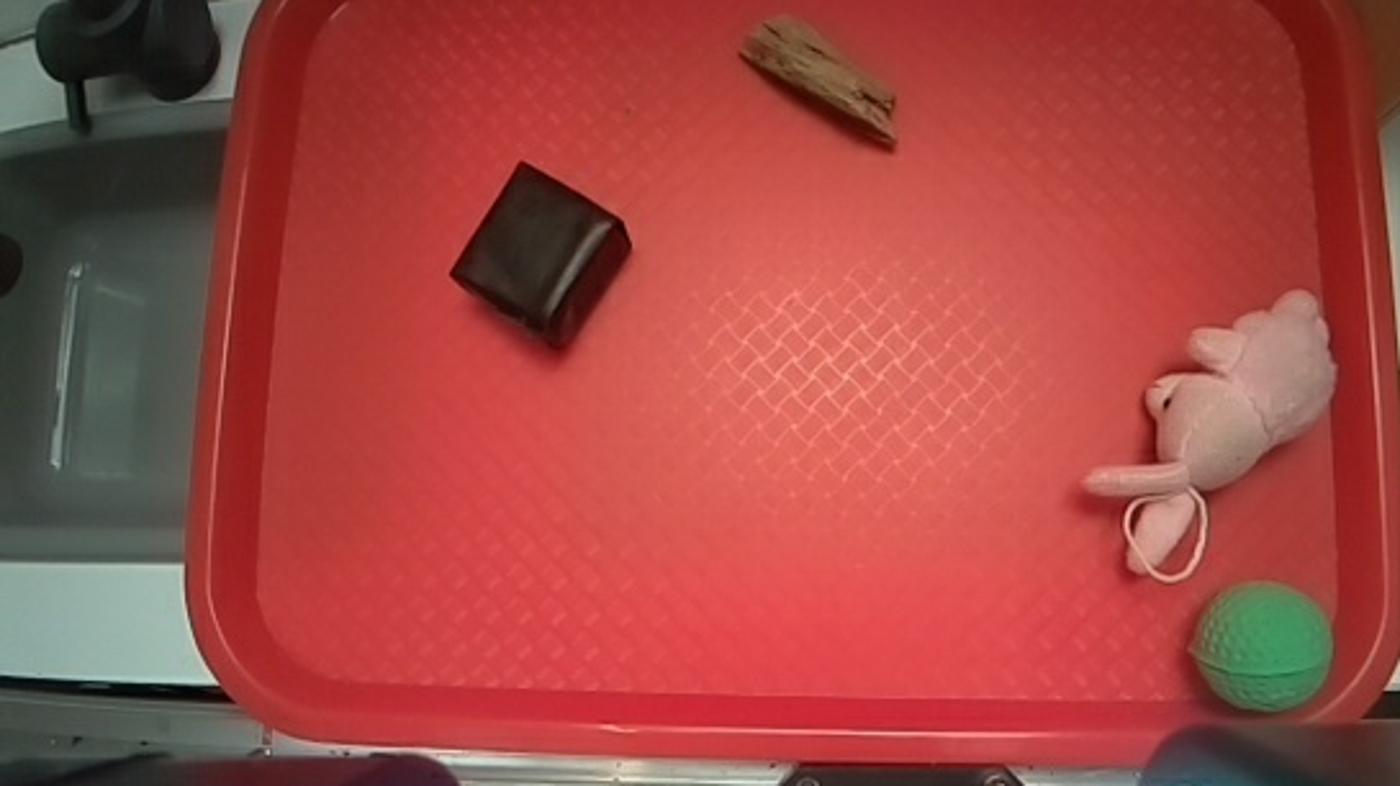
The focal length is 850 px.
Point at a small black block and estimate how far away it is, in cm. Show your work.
Position in the image: (545, 255)
Edge pixels: (504, 314), (583, 196)
Span in the image = √((583 − 504)² + (314 − 196)²) = 142 px
Actual span ≈ 4.7 cm
Depth = focal length × actual span / span in the image = 850 × 4.7 / 142 = 28.1 cm
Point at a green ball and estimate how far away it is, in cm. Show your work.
Position in the image: (1262, 648)
Edge pixels: (1195, 636), (1332, 658)
Span in the image = √((1332 − 1195)² + (658 − 636)²) = 139 px
Actual span ≈ 4.2 cm
Depth = focal length × actual span / span in the image = 850 × 4.2 / 139 = 25.7 cm
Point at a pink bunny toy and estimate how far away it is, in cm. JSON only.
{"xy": [1236, 409], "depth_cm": 26.8}
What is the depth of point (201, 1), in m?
0.299
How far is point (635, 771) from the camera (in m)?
0.283
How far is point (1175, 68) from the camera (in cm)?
30.3
